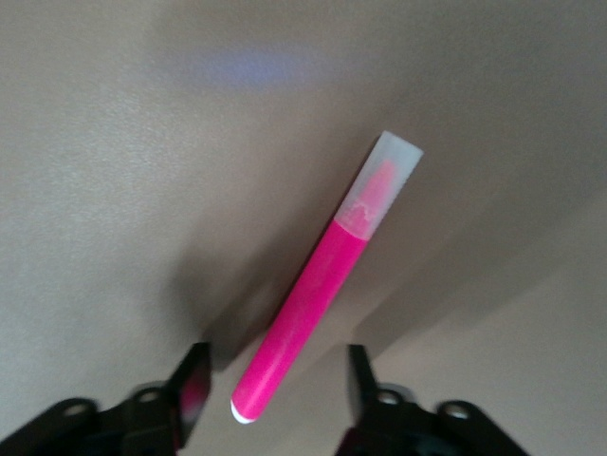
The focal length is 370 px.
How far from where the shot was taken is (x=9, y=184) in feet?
0.414

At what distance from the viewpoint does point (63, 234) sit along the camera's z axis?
0.134 metres

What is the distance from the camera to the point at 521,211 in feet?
0.467

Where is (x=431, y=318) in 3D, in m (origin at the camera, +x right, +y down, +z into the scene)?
(0.054, 0.038, 0.158)

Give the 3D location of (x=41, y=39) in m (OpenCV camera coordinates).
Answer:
(-0.081, -0.058, 0.111)

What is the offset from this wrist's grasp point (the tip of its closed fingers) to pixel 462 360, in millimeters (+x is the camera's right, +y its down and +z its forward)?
(82, 0, 3)

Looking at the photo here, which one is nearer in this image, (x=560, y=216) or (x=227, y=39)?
(x=227, y=39)

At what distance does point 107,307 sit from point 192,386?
1.88 inches

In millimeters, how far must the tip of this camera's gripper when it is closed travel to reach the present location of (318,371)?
17

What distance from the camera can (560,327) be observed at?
16.4cm

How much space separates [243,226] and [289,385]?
0.258ft

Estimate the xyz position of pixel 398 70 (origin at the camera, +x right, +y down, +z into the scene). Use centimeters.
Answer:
(3.1, -5.3, 12.1)

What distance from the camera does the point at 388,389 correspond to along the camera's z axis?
0.117 m

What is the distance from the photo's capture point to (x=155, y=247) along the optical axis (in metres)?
0.138

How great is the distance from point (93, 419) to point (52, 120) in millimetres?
94

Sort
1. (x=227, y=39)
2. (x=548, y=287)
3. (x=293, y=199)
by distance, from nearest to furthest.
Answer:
(x=227, y=39) → (x=293, y=199) → (x=548, y=287)

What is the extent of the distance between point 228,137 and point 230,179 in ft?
0.048

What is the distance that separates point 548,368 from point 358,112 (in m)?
0.151

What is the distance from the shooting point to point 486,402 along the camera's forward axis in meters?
0.177

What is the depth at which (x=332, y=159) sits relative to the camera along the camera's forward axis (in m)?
0.131

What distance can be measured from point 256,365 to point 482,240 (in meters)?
0.104

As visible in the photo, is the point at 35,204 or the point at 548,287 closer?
the point at 35,204

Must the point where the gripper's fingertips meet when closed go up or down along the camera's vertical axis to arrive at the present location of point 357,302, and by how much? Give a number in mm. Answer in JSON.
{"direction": "up", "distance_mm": 29}

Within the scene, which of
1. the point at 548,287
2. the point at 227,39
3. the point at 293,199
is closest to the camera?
the point at 227,39

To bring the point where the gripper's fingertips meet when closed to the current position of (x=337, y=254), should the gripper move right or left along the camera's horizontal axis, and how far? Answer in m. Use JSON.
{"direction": "right", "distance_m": 0.022}

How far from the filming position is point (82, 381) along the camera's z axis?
158 mm

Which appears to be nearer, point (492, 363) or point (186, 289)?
point (186, 289)
